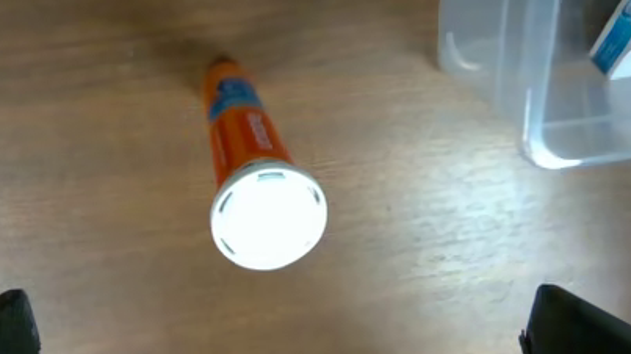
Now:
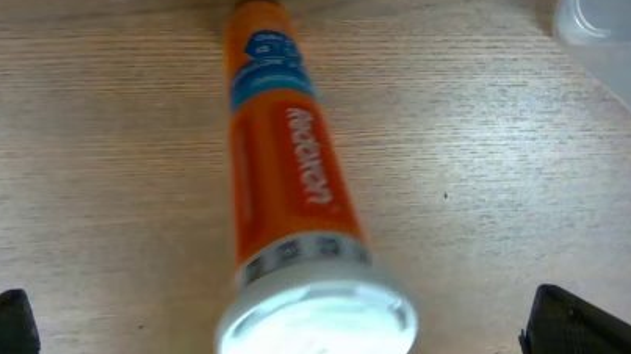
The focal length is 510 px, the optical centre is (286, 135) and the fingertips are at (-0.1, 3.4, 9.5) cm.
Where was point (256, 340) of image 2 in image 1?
[233, 211]
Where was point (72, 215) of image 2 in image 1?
[87, 249]
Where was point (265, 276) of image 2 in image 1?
[235, 176]
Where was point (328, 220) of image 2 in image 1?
[271, 153]
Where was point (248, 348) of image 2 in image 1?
[229, 217]
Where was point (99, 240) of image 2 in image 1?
[109, 271]
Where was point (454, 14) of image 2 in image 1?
[367, 61]
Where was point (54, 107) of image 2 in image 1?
[73, 156]
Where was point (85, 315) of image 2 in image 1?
[97, 348]
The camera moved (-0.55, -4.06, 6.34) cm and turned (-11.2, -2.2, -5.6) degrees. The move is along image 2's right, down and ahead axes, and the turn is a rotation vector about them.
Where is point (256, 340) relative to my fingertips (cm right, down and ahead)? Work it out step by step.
In image 1: (233, 211)
Lens distortion: small
With the camera's turn undone = (233, 211) rotated by (11.2, 2.2, 5.6) degrees = (251, 106)
Parallax in y = 106 − 340 = -234 px
Pixels from centre = 106 − 135 = -29 px
Depth = (focal length × move down − pixels from centre × move ahead) ÷ parallax = (510 × (-4.06) − (-29) × 6.34) ÷ (-234) = (-2070.6 − (-183.86)) ÷ (-234) = -1886.74 ÷ (-234) = 8.1 cm
Right of the camera = (x − centre x) × depth ÷ focal length = (256 − 286) × 8.1 ÷ 510 = -0.5 cm
Down from the camera = (y − centre y) × depth ÷ focal length = (340 − 135) × 8.1 ÷ 510 = 3.3 cm
From the fingertips = (right, down, depth) − fingertips = (-0.5, 3.3, 8.1) − (-0.1, 3.4, 9.5) = (-0.4, -0.1, -1.4) cm
Between the fingers? yes
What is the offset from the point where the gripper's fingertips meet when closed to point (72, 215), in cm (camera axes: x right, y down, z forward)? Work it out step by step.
In image 1: (87, 249)
Lens distortion: small
With the camera's turn undone = (87, 249) rotated by (11.2, 2.2, 5.6) degrees = (108, 129)
Parallax in y = 129 − 215 = -86 px
Pixels from centre = 129 − 135 = -6 px
Depth = (focal length × move down − pixels from centre × move ahead) ÷ parallax = (510 × (-4.06) − (-6) × 6.34) ÷ (-86) = (-2070.6 − (-38.04)) ÷ (-86) = -2032.56 ÷ (-86) = 23.6 cm
Right of the camera = (x − centre x) × depth ÷ focal length = (72 − 286) × 23.6 ÷ 510 = -9.9 cm
Down from the camera = (y − centre y) × depth ÷ focal length = (215 − 135) × 23.6 ÷ 510 = 3.7 cm
From the fingertips = (right, down, depth) − fingertips = (-9.9, 3.7, 23.6) − (-0.1, 3.4, 9.5) = (-9.8, 0.3, 14.1) cm
Between the fingers? no
